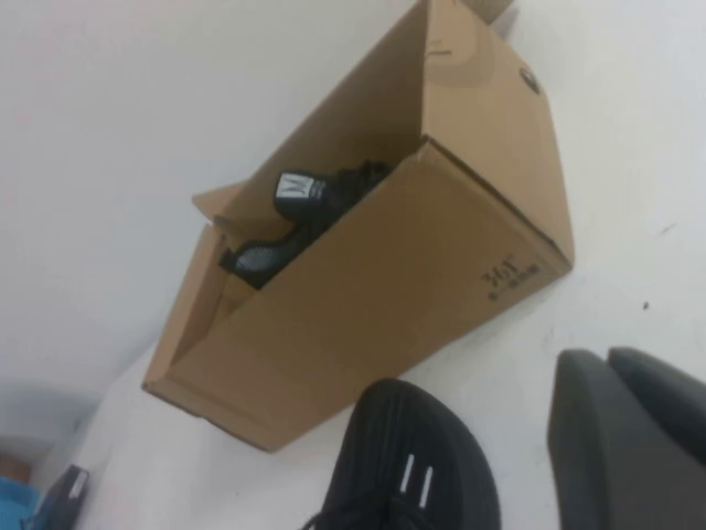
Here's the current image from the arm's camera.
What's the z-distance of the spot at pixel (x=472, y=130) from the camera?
37.8 centimetres
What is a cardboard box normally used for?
Storing or shipping things
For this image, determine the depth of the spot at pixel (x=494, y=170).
37.2 centimetres
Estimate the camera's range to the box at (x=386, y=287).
41.4 centimetres
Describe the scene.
An open brown cardboard box sits on a white surface, with dark items inside it. Dark gripper parts are visible at the bottom of the tilted view. Some blue and dark objects are partly visible at the lower left.
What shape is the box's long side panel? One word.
Rectangular
